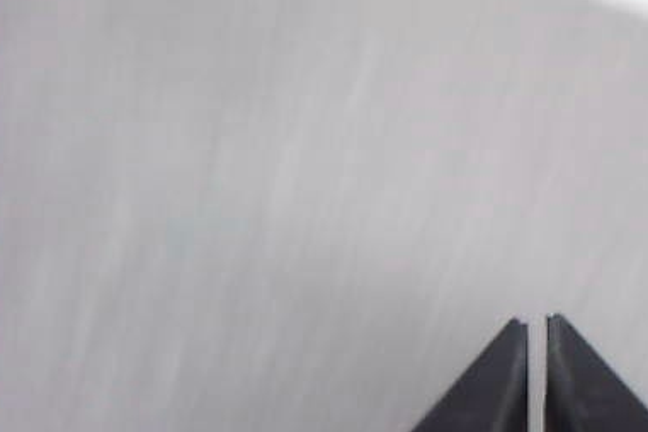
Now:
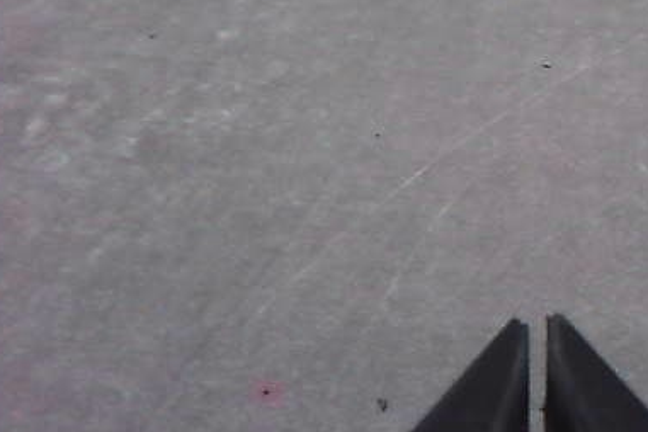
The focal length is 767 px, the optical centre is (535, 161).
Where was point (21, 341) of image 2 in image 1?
out of view
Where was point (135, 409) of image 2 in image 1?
out of view
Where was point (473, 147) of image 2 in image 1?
hidden
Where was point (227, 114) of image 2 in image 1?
[261, 339]
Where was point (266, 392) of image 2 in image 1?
out of view
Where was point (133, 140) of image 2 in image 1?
[169, 372]
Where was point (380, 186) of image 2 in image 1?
out of view
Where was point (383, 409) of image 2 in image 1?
out of view
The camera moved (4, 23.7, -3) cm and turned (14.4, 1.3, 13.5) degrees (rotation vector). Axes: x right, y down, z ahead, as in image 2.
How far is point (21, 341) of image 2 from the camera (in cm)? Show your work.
Match in image 1: out of view, so can't triangulate
Depth ≈ 25.5 cm
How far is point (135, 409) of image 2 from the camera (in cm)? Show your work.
Match in image 1: out of view, so can't triangulate
Depth ≈ 23.7 cm
